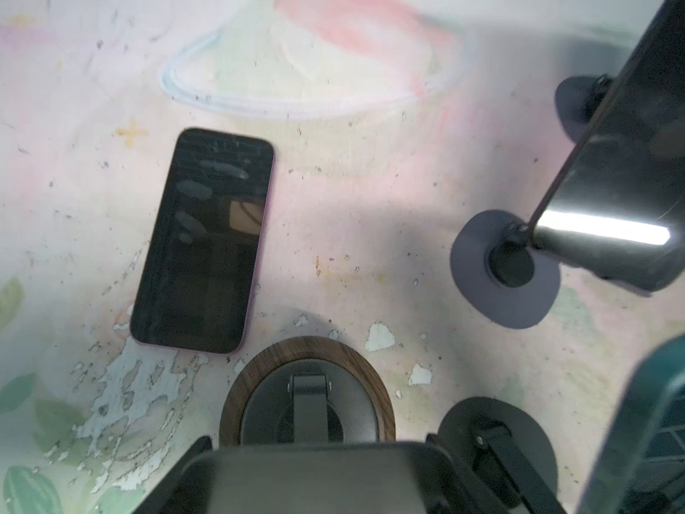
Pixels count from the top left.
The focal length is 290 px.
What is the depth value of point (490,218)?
Around 24.3cm.
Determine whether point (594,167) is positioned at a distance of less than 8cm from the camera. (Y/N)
N
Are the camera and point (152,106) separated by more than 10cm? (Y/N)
Y
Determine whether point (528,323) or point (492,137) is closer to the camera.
Point (528,323), by the look of it.
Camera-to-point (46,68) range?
It's 21.8cm away.
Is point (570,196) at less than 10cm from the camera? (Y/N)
N
